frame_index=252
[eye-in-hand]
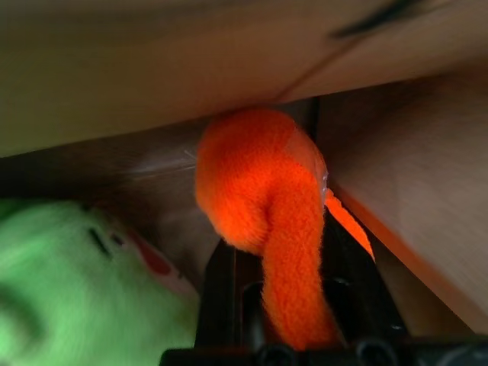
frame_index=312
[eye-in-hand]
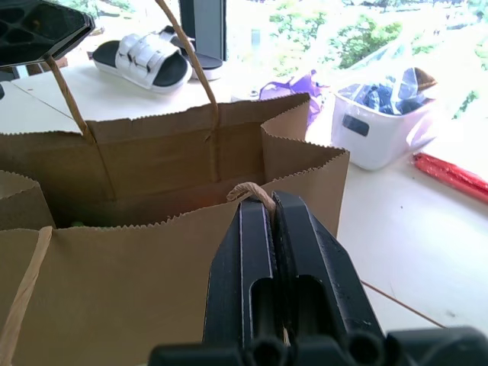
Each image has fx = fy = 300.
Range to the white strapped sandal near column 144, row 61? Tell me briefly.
Looks like 55.5cm.

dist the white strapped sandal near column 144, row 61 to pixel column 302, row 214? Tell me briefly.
~56.7cm

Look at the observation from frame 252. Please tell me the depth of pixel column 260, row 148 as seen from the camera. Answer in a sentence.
That's 7.6cm.

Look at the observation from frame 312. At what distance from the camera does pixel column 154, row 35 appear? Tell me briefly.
Approximately 58.3cm.

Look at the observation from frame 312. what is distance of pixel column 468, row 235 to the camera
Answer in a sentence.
It's about 32.5cm away.

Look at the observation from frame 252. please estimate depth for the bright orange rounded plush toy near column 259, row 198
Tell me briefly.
Depth: 7.0cm.

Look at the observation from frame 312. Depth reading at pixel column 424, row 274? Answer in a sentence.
Its depth is about 28.4cm.

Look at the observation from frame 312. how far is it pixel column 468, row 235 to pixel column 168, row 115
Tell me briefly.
approx 33.8cm

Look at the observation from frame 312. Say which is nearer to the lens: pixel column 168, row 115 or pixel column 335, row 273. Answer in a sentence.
Pixel column 335, row 273 is closer.

